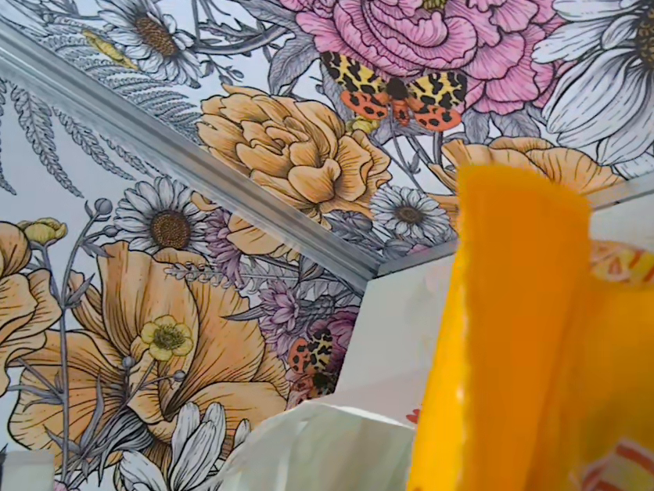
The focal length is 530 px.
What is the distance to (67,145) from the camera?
2.578ft

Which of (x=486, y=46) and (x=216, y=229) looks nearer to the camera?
(x=486, y=46)

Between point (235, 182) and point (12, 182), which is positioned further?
point (235, 182)

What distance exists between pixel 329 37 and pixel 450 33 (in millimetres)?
127

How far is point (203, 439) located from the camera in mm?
775

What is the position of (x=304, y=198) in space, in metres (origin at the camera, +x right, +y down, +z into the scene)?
(-0.025, -0.062, 0.854)

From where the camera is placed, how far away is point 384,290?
85.2cm

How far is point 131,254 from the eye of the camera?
2.591 feet

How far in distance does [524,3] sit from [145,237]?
574 millimetres

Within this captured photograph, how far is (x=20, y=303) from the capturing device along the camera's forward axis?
2.358ft

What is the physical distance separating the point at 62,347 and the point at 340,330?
0.39m

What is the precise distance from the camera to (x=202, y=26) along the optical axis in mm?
628

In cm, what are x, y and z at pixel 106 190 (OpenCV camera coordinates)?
(-27.6, -6.0, 79.4)

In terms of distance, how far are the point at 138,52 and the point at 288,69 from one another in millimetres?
192

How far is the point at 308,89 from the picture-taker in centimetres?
63.8

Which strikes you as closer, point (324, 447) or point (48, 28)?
point (324, 447)

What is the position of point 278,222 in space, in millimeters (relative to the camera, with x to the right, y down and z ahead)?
(-66, -29, 891)

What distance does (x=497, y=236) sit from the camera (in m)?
0.07

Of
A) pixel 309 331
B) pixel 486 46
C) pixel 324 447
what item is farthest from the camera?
pixel 309 331

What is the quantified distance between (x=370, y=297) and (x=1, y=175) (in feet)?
1.61

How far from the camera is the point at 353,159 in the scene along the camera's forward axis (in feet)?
2.36

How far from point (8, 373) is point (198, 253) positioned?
0.26 metres

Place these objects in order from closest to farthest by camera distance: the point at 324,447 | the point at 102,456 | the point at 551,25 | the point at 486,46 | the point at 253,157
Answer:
1. the point at 324,447
2. the point at 551,25
3. the point at 486,46
4. the point at 102,456
5. the point at 253,157
